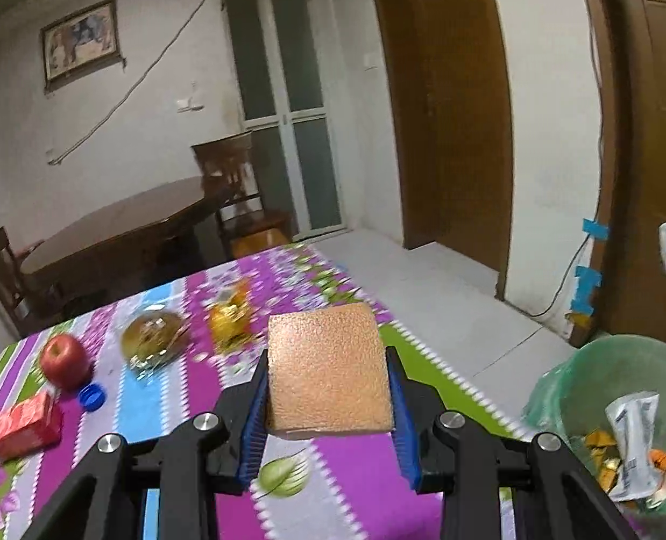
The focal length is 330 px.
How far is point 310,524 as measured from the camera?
6.97 inches

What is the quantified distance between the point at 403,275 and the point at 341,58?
1.718 metres

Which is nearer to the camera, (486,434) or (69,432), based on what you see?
(486,434)

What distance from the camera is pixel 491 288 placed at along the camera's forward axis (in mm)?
1665

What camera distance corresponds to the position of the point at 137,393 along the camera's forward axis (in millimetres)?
317

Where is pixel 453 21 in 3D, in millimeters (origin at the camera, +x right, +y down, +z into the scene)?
(669, -1393, 1370)

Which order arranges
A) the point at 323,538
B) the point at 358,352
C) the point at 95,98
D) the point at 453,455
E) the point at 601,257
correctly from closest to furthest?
the point at 453,455 < the point at 358,352 < the point at 323,538 < the point at 601,257 < the point at 95,98

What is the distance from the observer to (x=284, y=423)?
0.305ft

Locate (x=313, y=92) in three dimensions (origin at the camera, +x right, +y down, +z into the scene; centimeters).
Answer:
(-14.7, -135.1, 226.0)

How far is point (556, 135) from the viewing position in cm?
98.8

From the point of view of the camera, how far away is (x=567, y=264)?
1.127 m

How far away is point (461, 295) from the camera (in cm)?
166.0

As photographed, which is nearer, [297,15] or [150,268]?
[150,268]

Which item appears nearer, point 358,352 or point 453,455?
point 453,455

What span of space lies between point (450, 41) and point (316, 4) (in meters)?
1.185

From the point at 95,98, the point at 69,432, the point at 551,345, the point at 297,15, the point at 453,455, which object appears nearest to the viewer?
the point at 453,455

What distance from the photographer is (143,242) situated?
103.9cm

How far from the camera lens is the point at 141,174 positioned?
74.86 inches

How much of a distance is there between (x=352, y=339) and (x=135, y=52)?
2476 millimetres

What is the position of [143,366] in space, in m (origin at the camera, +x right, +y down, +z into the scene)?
(-0.233, 0.117, 0.346)

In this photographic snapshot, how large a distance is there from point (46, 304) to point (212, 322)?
6.532ft

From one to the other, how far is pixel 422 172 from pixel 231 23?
174.7cm

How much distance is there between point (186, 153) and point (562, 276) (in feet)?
7.493
